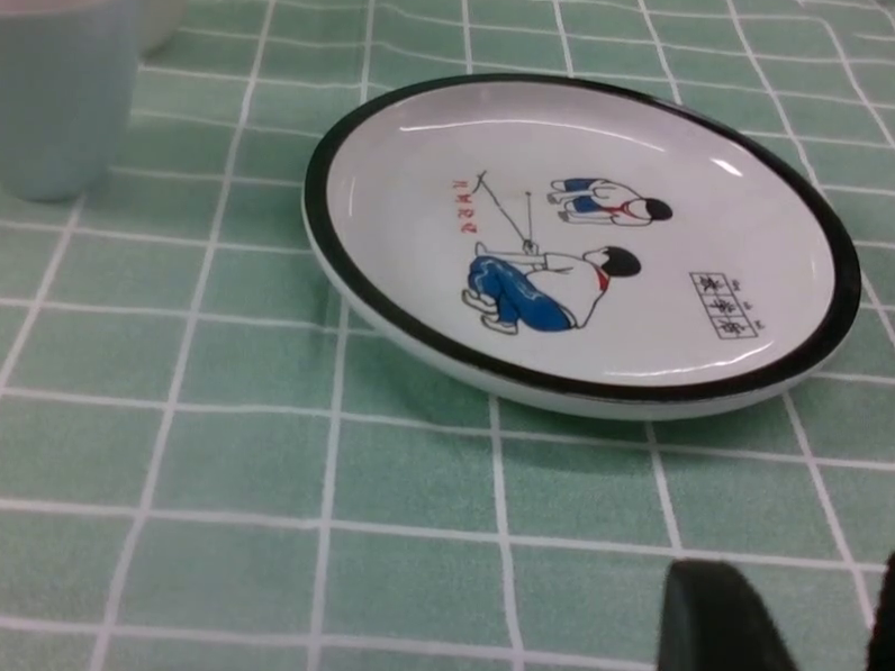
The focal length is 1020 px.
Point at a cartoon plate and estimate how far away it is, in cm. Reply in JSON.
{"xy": [584, 242], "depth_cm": 36.3}
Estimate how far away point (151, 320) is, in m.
0.312
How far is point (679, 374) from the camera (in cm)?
31.5
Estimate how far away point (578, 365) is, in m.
0.316
